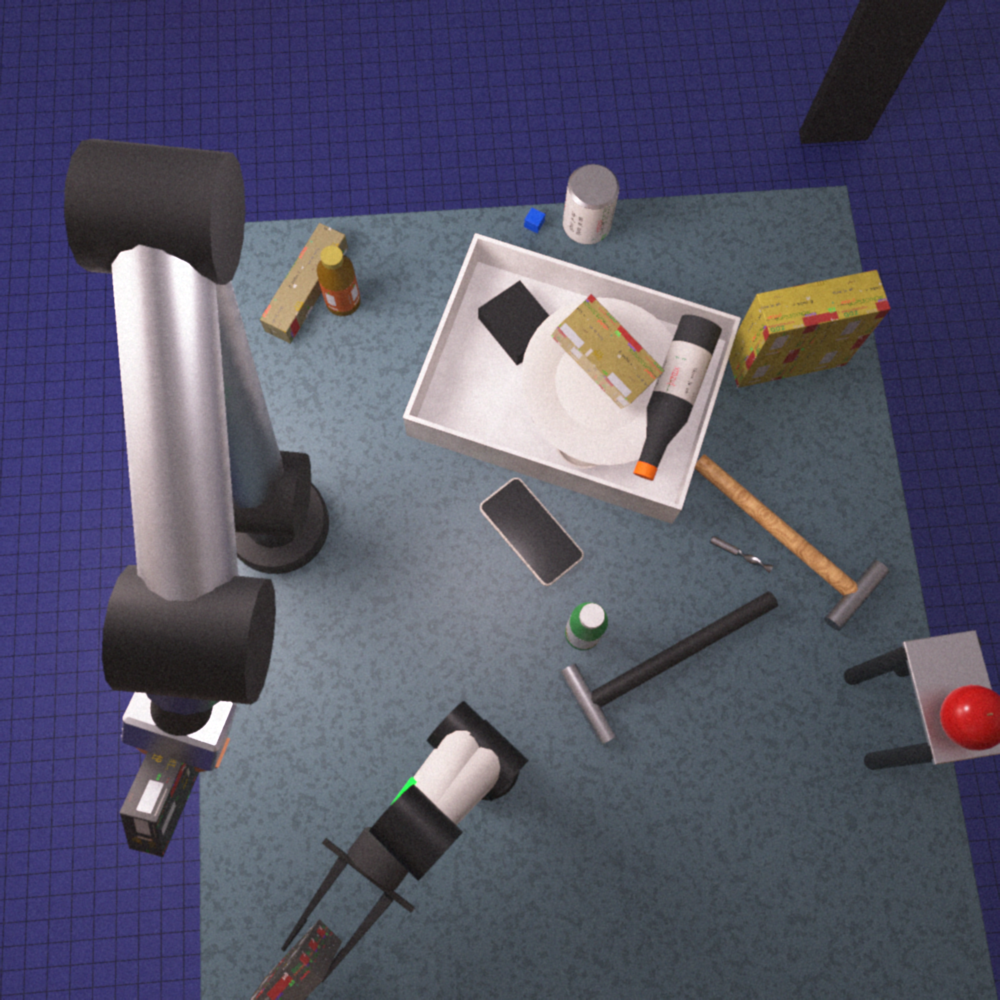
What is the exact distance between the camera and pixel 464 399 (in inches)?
64.22

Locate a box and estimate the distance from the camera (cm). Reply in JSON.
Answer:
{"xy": [607, 352], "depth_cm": 150.3}

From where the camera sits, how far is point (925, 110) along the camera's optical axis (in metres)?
2.73

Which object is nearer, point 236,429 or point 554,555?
point 236,429

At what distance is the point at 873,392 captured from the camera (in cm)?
164.9

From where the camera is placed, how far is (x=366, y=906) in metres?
1.44

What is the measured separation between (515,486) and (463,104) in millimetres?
1469

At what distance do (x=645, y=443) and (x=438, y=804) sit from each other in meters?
0.62

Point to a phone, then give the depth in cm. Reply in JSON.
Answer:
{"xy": [531, 531], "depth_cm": 157.3}

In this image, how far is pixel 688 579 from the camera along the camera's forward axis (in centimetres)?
156.6

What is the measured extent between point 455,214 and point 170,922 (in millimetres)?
1468

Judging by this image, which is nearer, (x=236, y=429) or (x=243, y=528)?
(x=236, y=429)

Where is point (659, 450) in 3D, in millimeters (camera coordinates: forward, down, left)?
(1538, -68, -219)

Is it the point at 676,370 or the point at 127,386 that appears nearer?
the point at 127,386

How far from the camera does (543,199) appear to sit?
8.689 feet

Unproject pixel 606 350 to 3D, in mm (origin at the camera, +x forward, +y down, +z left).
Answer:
(1503, -200, -143)

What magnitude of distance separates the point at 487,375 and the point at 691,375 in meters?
0.30

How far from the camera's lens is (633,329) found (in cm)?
159.7

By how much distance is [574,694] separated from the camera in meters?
1.50
